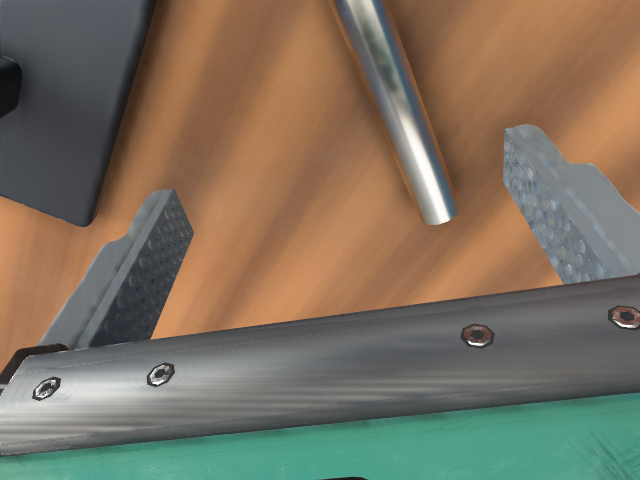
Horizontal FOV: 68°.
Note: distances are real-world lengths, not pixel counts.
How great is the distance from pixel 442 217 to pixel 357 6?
0.260 ft

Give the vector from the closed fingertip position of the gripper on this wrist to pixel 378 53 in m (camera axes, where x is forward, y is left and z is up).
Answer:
(-0.021, -0.012, 0.037)

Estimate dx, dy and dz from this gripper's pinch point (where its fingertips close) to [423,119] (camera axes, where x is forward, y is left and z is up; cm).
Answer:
(-0.6, -2.9, 2.1)

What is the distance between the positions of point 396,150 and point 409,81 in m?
0.024

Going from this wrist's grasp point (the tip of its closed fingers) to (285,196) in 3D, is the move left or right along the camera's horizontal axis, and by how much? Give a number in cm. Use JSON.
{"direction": "left", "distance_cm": 2.0}

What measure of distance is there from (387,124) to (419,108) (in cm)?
1.1

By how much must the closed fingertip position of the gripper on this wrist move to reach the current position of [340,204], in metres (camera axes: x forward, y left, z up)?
(0.029, -0.003, -0.005)

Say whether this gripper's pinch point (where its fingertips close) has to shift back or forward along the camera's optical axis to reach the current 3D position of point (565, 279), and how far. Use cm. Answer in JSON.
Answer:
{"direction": "back", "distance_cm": 4.9}

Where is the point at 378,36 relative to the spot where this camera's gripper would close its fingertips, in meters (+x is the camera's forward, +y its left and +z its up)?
(-0.024, -0.012, 0.041)

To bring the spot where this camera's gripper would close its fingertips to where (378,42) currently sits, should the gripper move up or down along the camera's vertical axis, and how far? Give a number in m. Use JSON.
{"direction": "up", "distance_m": 0.040}

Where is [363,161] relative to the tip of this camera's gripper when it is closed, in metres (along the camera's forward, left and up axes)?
(0.017, -0.011, 0.011)

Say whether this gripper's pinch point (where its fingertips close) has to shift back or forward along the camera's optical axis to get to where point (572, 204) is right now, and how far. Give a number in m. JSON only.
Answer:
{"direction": "back", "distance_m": 0.052}

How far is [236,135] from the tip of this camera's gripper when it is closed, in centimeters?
4.3

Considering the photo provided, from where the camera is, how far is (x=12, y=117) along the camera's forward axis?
161 mm

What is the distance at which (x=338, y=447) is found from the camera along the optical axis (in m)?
0.060

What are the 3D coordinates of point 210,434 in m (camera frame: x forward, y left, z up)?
(0.069, 0.016, -0.028)

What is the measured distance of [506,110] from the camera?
0.552 ft

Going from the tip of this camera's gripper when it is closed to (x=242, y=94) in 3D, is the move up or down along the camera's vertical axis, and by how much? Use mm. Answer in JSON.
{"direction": "up", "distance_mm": 32}

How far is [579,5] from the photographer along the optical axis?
5.83 inches

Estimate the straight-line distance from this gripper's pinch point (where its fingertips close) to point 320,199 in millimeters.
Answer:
28
